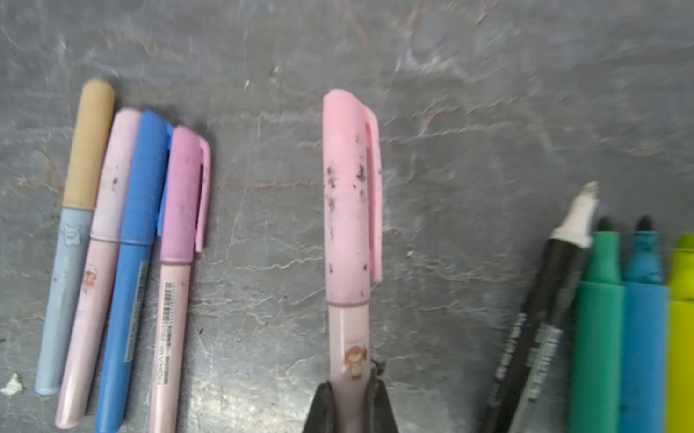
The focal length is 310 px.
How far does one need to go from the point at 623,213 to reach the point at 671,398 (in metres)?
0.067

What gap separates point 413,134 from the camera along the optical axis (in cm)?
14.7

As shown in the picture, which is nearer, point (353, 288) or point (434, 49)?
point (353, 288)

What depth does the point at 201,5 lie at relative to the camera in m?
0.164

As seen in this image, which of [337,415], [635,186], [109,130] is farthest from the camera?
[109,130]

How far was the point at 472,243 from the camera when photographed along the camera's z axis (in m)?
0.139

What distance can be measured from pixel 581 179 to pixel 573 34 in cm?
6.3

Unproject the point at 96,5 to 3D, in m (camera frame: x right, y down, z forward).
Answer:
(-0.133, -0.104, 0.170)

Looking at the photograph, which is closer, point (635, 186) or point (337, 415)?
point (337, 415)

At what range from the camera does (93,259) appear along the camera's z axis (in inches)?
5.65

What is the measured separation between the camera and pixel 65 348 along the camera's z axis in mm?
145

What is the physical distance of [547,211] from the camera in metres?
0.138

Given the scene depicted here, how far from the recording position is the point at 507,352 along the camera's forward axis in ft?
0.417

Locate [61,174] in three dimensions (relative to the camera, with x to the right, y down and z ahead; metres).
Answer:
(-0.145, -0.020, 0.162)

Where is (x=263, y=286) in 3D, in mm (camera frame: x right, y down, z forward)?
(-38, 30, 146)

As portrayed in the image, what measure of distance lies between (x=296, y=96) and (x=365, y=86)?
0.110ft

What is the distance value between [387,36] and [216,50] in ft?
0.280

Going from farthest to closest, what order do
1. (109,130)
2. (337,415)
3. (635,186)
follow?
(109,130) → (635,186) → (337,415)

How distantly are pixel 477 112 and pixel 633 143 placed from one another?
2.63 inches

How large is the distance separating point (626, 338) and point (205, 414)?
6.95 inches

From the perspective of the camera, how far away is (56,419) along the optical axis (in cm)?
14.0

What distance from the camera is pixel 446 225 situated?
0.141 meters
